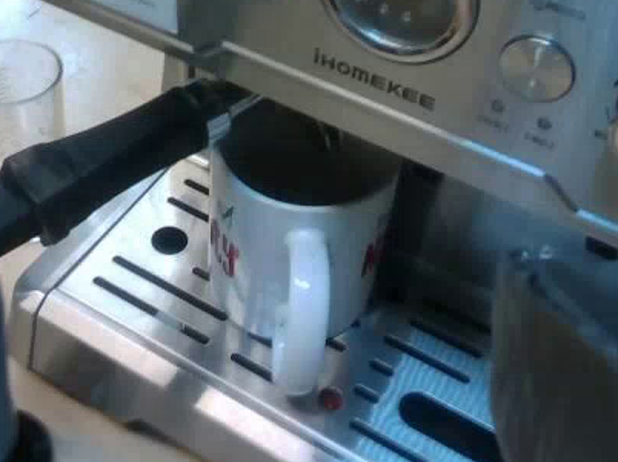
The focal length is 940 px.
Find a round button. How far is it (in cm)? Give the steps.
Pixel: (535, 63)
Edges: (500, 69), (574, 69)
Apparent size = 574 - 500 = 74 px
Actual size: about 1.9 cm
Depth = focal length * actual size / apparent size = 940 * 1.9 / 74 = 24.1 cm
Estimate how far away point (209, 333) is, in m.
0.44
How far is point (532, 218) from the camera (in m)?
0.41
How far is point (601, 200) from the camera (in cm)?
25.8
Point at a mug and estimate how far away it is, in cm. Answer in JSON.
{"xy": [303, 191], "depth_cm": 37.8}
